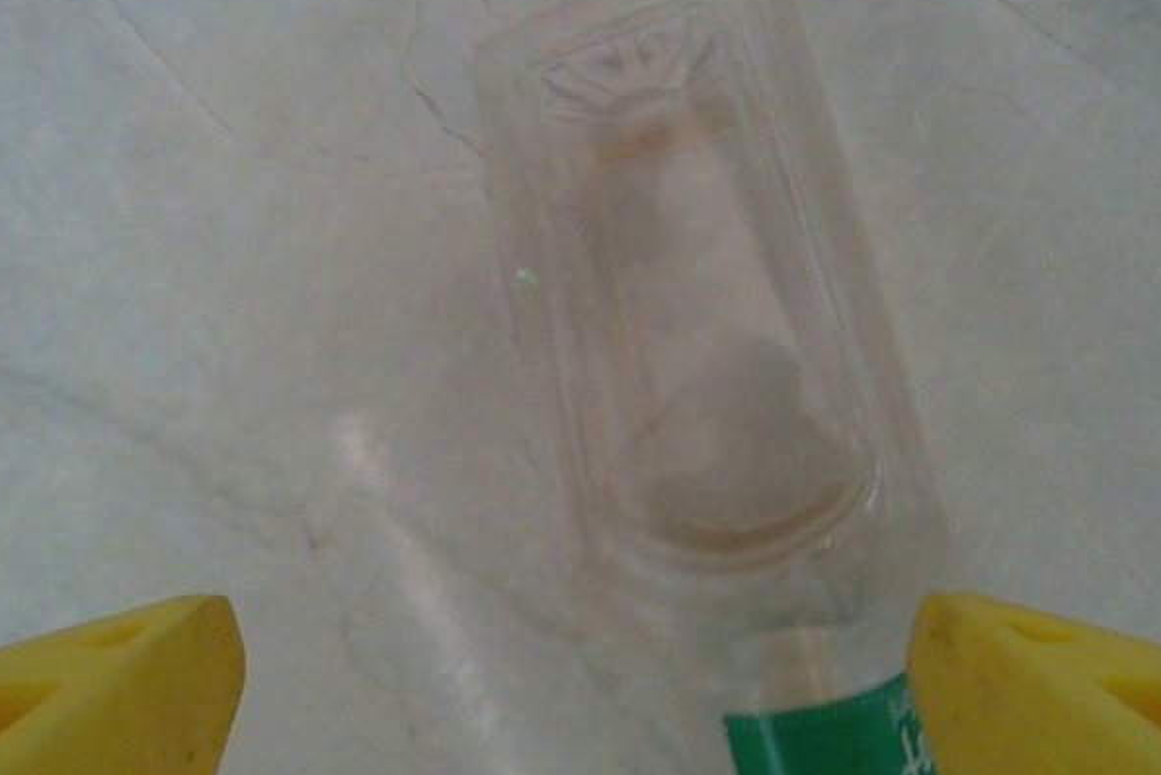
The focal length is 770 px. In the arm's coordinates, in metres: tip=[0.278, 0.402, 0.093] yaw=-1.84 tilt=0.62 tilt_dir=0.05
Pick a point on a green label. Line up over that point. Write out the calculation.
Green label: pixel (836, 756)
Spot straight below the gripper: (650, 554)
Gap right in the image ≈ 0.032 m
Gap up in the image ≈ -0.021 m
Image right, in the arm's axes = (cos(yaw), sin(yaw)) = (cos(-1.84), sin(-1.84)) = (-0.266, -0.964)
Image up, in the arm's axes = (-sin(yaw), cos(yaw)) = (0.964, -0.266)
Move = gap right × image right + gap up × image up = 0.032 × (-0.266, -0.964) + (-0.021) × (0.964, -0.266) = (-0.029, -0.025) m
New position = tip + move = (0.278, 0.402) + (-0.029, -0.025) = (0.249, 0.377) m
Length of the move = √((-0.029)² + (-0.025)²) = 0.038 m
Lined up before the move (within 0.02 m)? 0.038 ≥ 0.02, so no
